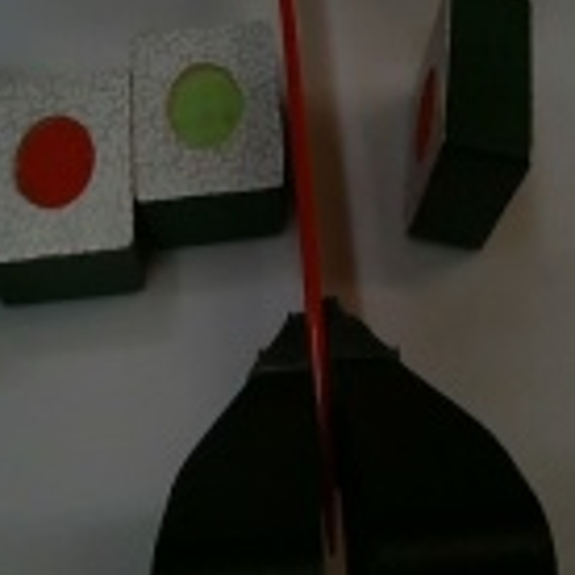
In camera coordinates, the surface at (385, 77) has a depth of 167 mm.
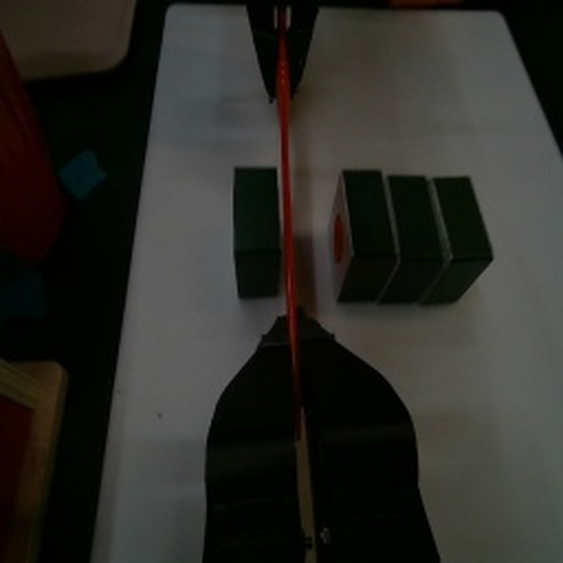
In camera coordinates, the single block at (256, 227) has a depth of 153 mm.
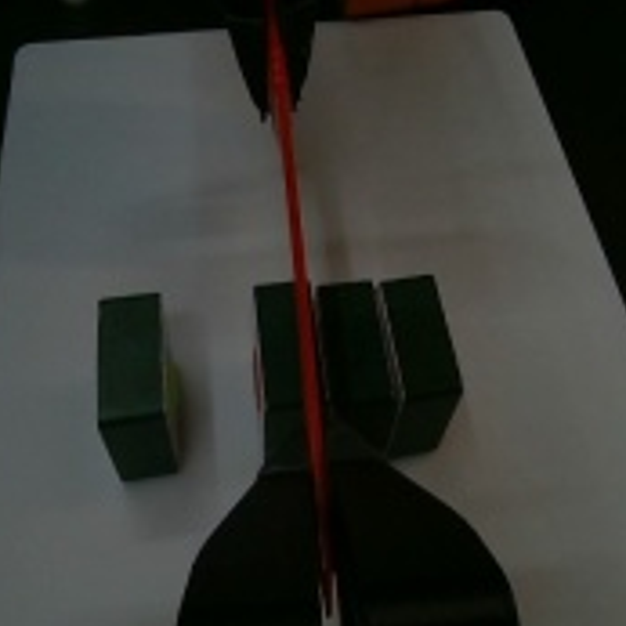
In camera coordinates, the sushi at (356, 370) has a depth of 178 mm.
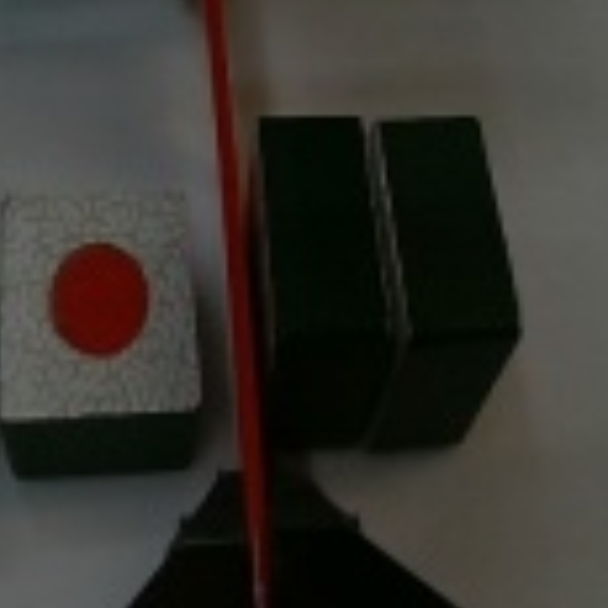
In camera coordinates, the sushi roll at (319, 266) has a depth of 125 mm.
